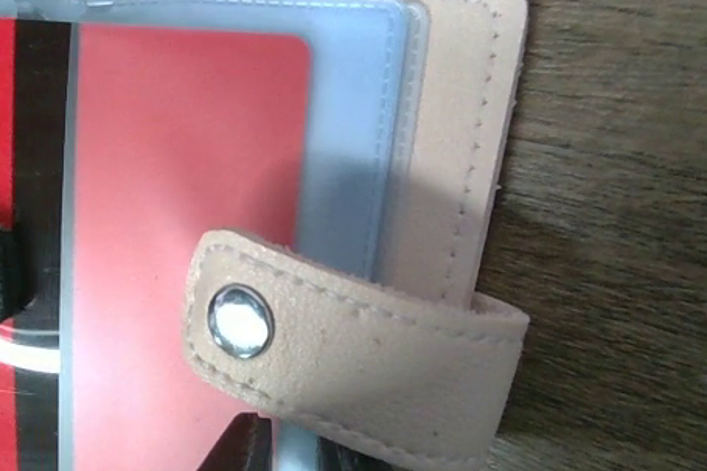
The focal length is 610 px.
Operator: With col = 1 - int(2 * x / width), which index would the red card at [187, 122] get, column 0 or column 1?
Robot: Column 1
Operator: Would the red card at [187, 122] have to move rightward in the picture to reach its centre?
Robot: Yes
